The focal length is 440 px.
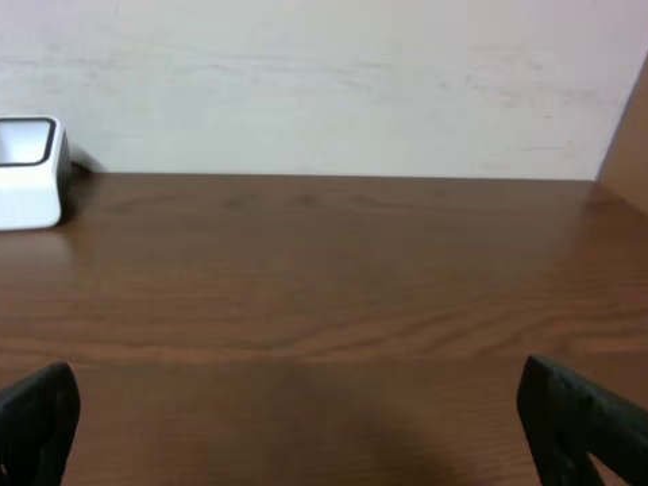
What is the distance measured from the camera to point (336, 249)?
0.455m

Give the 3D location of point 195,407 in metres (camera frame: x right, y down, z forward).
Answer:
(-0.083, 0.106, 0.277)

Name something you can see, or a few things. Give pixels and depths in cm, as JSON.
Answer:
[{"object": "pale wall", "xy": [294, 81], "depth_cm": 54.7}, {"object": "scanner", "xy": [12, 172], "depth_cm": 40.3}]

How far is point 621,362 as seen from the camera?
13.95 inches

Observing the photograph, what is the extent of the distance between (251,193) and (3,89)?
0.325 meters

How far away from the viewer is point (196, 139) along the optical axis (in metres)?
0.565

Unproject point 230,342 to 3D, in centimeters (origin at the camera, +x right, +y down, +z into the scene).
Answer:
(-7.1, 7.5, 32.9)

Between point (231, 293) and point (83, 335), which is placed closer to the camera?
point (83, 335)

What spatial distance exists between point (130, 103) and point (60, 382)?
525 millimetres

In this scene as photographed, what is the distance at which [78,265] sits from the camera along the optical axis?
0.390 meters

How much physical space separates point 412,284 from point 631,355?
0.176 meters

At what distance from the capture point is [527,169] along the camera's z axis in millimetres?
661

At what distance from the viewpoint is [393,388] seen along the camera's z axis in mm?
308

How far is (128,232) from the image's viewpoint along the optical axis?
0.446 meters

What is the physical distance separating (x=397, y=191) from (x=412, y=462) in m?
0.388

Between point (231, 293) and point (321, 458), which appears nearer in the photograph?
point (321, 458)

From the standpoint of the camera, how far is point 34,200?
1.357 ft
